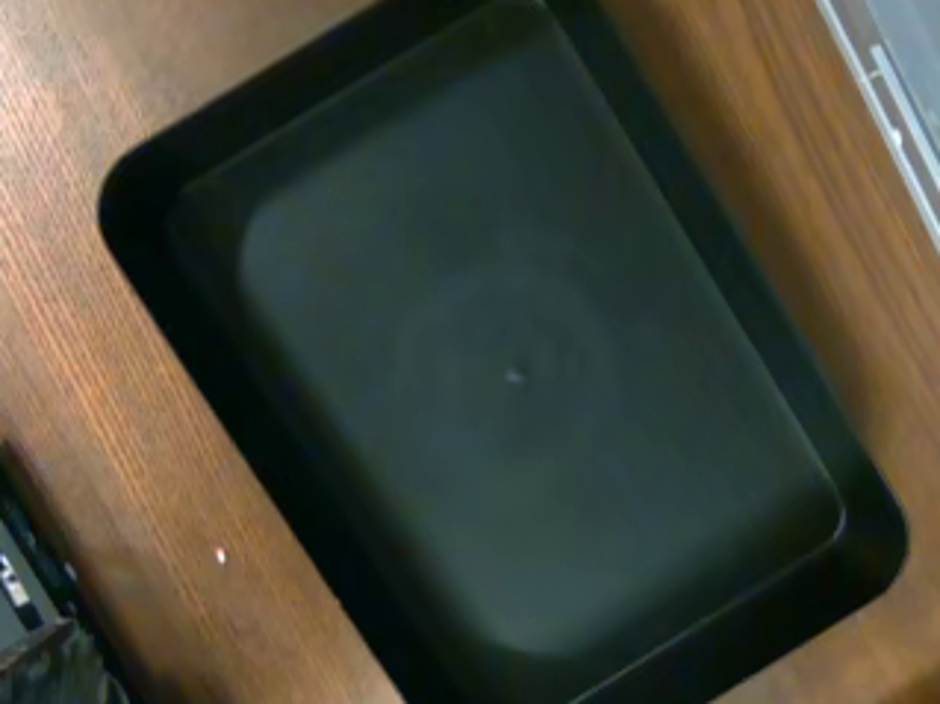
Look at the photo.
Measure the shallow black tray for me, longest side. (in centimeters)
about 28.4cm

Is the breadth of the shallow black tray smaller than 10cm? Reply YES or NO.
NO

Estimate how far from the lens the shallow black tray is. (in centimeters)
about 36.2cm

